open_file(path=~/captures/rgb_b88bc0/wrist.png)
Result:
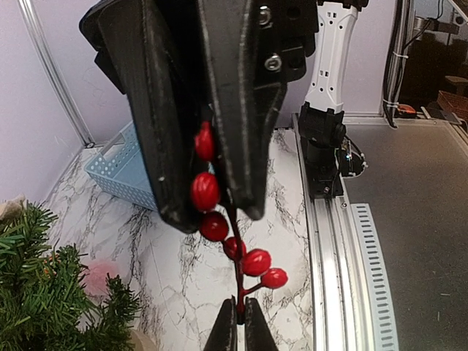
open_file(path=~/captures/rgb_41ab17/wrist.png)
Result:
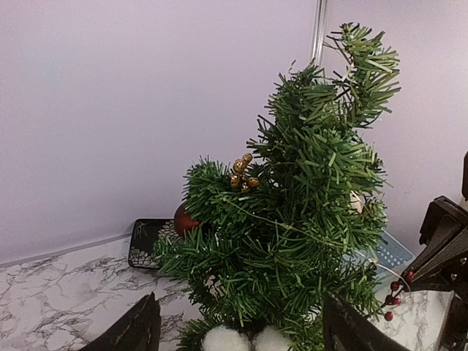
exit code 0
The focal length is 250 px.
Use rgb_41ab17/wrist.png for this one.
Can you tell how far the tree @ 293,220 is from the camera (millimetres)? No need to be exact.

164

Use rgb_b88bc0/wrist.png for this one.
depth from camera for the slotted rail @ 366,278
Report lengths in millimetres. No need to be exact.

337

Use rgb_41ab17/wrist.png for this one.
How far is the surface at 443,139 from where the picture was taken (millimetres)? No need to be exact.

541

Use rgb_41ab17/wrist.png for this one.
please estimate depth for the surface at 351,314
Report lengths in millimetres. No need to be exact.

71

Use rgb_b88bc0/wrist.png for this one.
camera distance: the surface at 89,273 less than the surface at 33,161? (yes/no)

yes

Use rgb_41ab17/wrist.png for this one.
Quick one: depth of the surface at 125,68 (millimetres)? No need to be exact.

475

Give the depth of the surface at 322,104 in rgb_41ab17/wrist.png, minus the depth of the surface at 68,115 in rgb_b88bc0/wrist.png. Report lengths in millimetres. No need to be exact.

-545

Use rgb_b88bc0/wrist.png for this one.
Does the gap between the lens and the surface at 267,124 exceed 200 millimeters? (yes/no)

no

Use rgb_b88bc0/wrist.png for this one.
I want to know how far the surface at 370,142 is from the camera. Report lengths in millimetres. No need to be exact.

557

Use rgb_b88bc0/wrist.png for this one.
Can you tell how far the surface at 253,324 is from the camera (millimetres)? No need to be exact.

71

